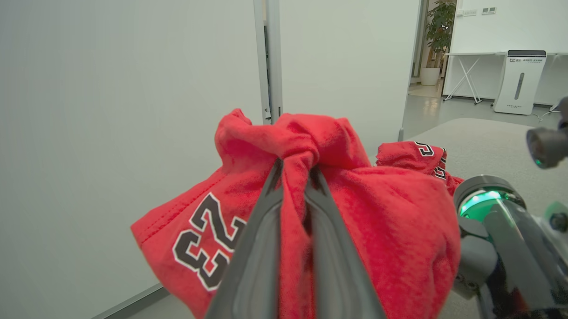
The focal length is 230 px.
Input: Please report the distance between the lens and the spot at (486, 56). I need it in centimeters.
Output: Roughly 294.6 cm.
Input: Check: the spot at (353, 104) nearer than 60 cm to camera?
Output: no
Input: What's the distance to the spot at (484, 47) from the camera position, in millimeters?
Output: Its depth is about 2893 mm.
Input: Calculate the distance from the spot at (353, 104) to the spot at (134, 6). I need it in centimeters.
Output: Looks like 83.2 cm.
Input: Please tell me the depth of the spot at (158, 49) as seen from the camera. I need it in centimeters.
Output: It's about 48.3 cm away.
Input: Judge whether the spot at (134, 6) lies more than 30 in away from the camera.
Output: no
